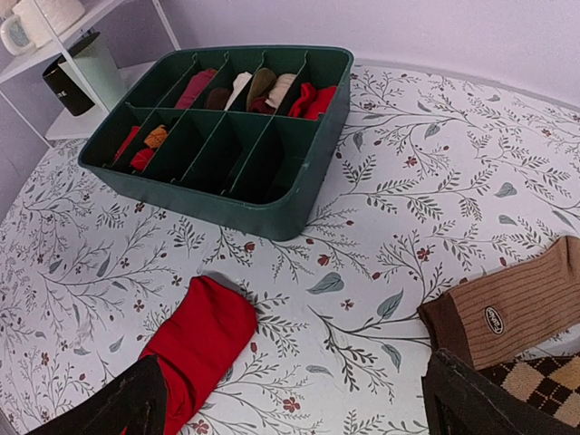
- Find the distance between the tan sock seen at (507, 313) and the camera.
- 22.1 cm
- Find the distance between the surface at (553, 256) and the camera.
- 23.0 cm
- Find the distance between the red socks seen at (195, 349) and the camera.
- 25.9 cm
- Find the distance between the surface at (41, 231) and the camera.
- 40.1 cm
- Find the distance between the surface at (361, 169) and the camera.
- 33.8 cm
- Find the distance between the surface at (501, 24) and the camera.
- 31.1 cm
